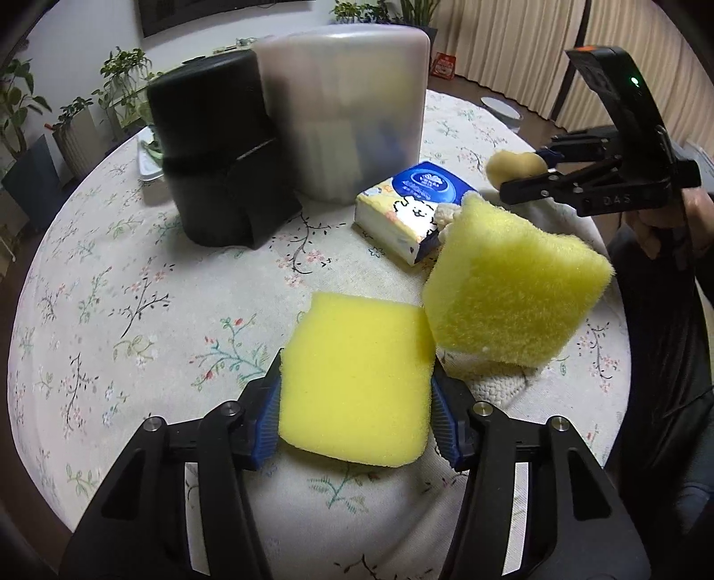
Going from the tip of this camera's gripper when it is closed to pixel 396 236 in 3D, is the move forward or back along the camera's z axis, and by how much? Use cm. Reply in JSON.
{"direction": "forward", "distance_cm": 2.5}

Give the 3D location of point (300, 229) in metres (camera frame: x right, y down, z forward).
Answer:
(-0.036, -0.036, 0.176)

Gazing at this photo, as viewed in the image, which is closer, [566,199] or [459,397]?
[459,397]

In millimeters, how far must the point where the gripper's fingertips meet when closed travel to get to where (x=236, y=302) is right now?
72

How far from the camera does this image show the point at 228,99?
10.4 centimetres

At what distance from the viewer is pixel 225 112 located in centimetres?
10.8

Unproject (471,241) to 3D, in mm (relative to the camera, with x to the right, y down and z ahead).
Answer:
(35, -13, 77)

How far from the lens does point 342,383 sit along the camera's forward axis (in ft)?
0.298

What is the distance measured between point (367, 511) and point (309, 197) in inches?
7.76

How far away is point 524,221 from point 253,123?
13.8cm

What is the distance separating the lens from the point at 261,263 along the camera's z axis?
16.0 cm

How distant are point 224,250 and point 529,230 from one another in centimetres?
16.8

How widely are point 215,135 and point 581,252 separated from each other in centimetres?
16.9

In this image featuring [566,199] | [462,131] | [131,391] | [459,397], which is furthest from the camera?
[462,131]

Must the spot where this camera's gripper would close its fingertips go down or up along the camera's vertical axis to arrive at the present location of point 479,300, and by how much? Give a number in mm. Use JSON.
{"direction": "up", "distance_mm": 30}

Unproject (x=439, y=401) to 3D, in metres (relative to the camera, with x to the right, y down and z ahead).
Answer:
(0.028, 0.039, 0.083)

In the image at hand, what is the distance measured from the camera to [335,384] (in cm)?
9.0

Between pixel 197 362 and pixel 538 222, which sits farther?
pixel 538 222

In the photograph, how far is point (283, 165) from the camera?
15.5cm

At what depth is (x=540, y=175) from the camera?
15.7cm

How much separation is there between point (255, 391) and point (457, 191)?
164 mm

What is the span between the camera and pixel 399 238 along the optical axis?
0.507 feet

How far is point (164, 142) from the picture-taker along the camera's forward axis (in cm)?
11.0

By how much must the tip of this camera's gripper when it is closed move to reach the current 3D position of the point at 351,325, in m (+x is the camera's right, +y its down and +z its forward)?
(-0.001, -0.019, -0.027)

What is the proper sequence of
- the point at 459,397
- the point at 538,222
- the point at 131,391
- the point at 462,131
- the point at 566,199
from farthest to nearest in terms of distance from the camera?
the point at 462,131 → the point at 538,222 → the point at 566,199 → the point at 131,391 → the point at 459,397

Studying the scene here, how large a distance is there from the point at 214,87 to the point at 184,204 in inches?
2.97

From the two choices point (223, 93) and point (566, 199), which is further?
point (566, 199)
